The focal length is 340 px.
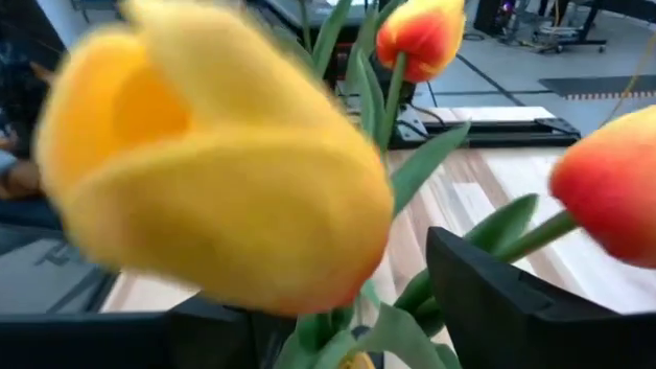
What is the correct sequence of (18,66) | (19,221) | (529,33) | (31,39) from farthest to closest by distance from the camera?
(529,33), (31,39), (19,221), (18,66)

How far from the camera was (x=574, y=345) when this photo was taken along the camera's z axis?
0.047 meters

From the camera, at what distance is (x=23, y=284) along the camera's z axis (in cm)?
91.8

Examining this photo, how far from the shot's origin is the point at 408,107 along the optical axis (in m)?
0.714

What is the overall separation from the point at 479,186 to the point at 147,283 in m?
0.488

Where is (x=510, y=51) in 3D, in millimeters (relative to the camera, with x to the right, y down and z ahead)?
(2209, -1608, 4044)

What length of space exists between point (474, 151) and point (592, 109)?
2.947m

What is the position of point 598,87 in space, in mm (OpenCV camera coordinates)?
(2581, -930, 3162)

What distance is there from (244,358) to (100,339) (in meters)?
0.025

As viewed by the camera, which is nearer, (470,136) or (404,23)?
(404,23)

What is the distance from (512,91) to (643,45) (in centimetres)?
284.8

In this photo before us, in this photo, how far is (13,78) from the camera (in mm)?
518

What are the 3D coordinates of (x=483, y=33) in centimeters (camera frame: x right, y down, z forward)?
(217.0, -210.4, 467.8)

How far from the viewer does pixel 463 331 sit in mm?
80

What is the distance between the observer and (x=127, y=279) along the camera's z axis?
39.3cm

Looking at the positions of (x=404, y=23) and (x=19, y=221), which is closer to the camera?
(x=404, y=23)

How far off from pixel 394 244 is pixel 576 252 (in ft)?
0.771

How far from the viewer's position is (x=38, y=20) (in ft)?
3.405

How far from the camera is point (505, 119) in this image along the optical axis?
0.690m

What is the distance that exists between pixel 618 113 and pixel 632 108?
0.211 meters

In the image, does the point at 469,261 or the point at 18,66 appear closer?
the point at 469,261

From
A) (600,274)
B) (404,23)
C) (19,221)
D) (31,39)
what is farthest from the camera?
(31,39)

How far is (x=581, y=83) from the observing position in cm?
323.5
